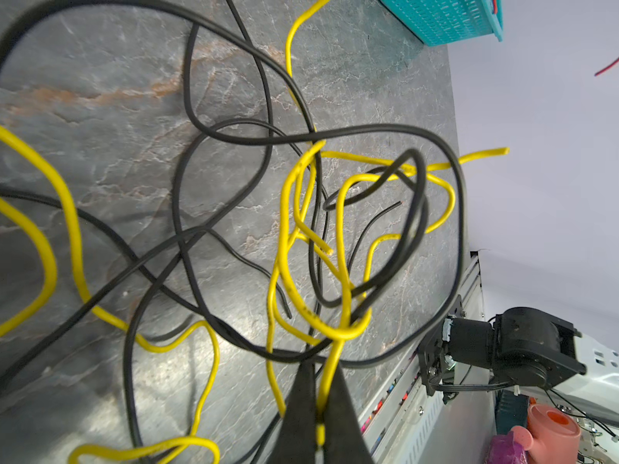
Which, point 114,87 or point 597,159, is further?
point 597,159

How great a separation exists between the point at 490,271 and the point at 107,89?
2.511ft

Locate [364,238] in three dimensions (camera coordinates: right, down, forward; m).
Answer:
(0.057, 0.006, 0.269)

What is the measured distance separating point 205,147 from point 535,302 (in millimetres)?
765

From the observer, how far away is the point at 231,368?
157 millimetres

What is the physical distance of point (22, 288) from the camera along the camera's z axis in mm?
98

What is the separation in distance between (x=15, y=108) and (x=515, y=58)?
744 mm

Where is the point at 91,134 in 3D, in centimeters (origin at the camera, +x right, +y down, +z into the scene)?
(-9.5, -3.9, 11.5)

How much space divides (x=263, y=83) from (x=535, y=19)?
64.7 cm

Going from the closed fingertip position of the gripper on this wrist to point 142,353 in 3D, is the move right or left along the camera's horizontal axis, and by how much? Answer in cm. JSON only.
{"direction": "left", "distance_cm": 7.9}

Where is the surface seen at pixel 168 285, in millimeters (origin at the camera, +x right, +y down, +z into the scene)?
(-71, 25, 134)

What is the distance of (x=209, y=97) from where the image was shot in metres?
0.155

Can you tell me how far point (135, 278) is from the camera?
0.124 meters

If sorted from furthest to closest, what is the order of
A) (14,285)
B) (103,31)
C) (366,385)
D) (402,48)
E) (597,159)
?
(597,159)
(402,48)
(366,385)
(103,31)
(14,285)

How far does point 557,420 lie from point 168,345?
0.906m

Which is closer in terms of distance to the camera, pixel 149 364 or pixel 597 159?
pixel 149 364

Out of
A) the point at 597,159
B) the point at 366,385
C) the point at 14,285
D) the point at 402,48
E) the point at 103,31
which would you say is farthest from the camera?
the point at 597,159

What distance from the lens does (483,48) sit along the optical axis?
54.9cm

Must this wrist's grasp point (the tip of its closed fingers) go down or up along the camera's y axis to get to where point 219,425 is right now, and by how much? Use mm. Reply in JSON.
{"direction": "down", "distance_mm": 52}

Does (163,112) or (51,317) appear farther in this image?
(163,112)

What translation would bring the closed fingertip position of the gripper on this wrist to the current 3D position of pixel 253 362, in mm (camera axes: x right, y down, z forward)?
(-36, 28, 73)

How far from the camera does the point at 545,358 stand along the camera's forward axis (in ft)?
0.996

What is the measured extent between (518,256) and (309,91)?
63.7cm

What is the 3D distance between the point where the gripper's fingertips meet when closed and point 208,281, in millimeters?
83

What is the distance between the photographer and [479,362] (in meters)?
0.378

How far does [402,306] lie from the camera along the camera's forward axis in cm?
32.4

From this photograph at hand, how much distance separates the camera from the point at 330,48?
0.244 meters
